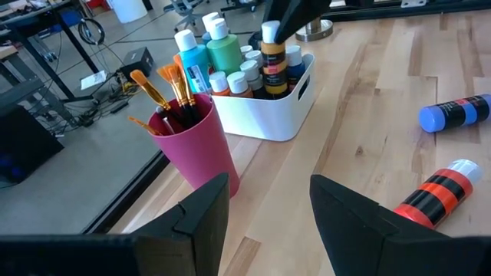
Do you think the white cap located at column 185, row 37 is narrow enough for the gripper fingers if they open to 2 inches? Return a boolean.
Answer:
True
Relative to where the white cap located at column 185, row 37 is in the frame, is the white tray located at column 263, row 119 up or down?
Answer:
Down
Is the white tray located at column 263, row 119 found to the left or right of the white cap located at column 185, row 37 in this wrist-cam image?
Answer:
Right
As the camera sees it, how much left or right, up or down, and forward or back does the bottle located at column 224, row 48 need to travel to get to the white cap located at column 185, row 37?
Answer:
2.1 inches left, then 0.6 inches up, then 0.0 inches forward
